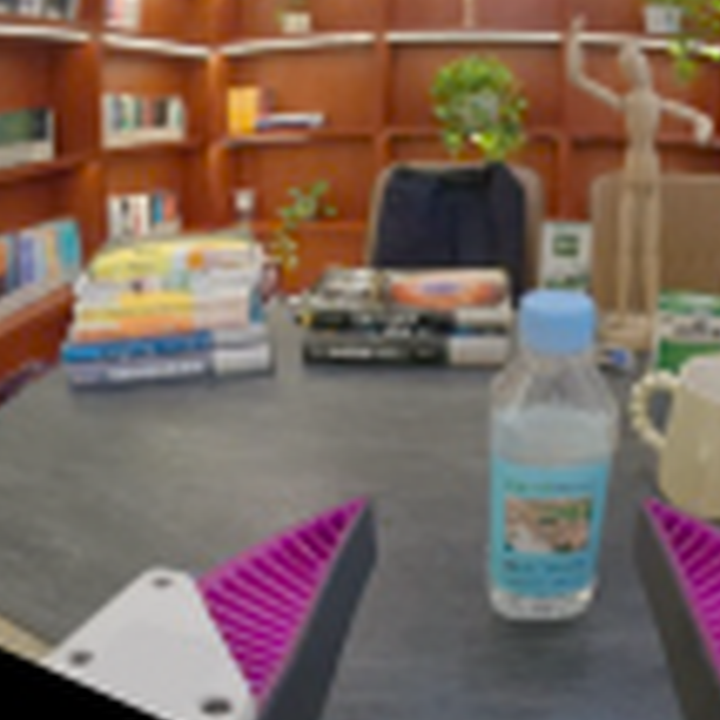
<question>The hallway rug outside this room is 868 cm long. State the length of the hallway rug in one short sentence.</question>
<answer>The hallway rug is 868 cm long.</answer>
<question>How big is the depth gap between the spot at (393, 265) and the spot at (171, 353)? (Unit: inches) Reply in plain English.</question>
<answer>25.5 inches farther.</answer>
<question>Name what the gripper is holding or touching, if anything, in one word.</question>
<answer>Nothing</answer>
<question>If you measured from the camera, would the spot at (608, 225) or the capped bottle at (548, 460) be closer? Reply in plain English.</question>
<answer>The capped bottle at (548, 460) sits closer.</answer>
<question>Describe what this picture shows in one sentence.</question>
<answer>A gripper with magenta ribbed fingers is over a dark grey table with a bottle, a cream mug, stacks of books and a wooden figure, with wooden bookshelves in the background.</answer>
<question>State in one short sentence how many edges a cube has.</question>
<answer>A cube has 12 edges.</answer>
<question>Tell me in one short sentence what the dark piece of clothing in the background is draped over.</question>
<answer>The dark piece of clothing is draped over the back of a chair.</answer>
